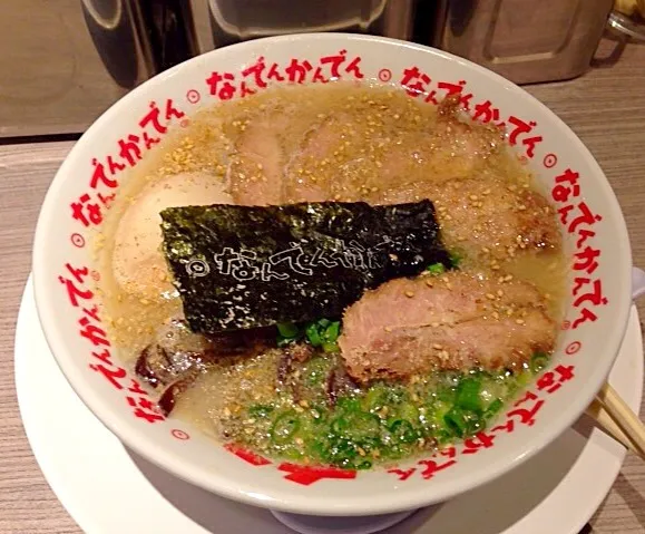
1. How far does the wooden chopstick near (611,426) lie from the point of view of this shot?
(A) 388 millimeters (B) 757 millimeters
A
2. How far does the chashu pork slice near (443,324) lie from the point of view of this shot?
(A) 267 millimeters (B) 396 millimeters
B
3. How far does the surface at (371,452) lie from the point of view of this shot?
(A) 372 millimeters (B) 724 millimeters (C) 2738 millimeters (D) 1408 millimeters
A
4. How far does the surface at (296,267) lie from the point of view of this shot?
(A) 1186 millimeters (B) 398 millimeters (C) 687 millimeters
B
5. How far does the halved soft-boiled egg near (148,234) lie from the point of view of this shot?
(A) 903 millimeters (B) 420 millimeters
B
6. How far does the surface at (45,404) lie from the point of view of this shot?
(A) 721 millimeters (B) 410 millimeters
B
